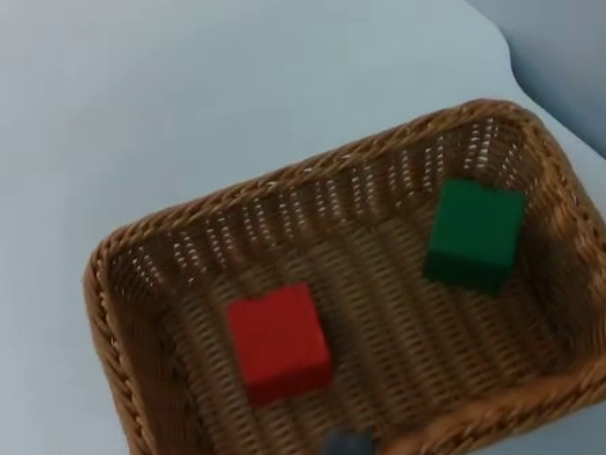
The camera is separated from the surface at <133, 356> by 0.460 m.
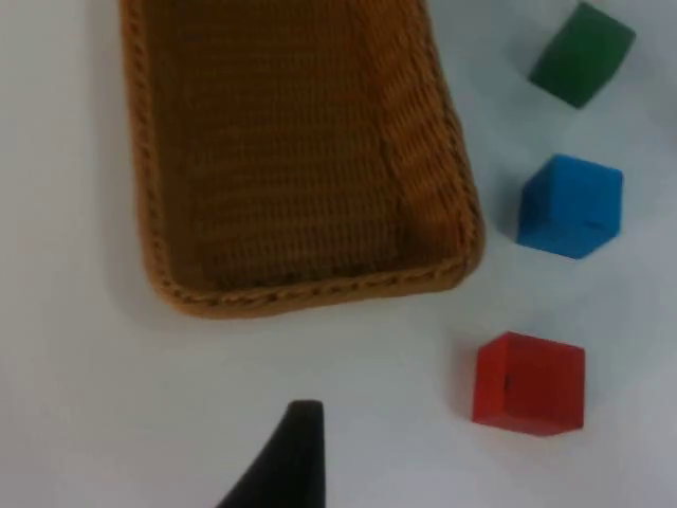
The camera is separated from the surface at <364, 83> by 0.471 m.
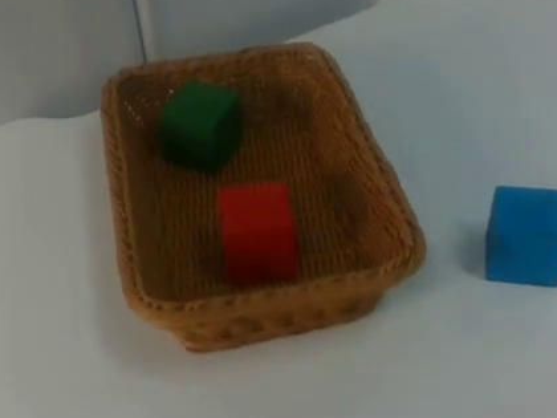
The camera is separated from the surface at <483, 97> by 0.751 m.
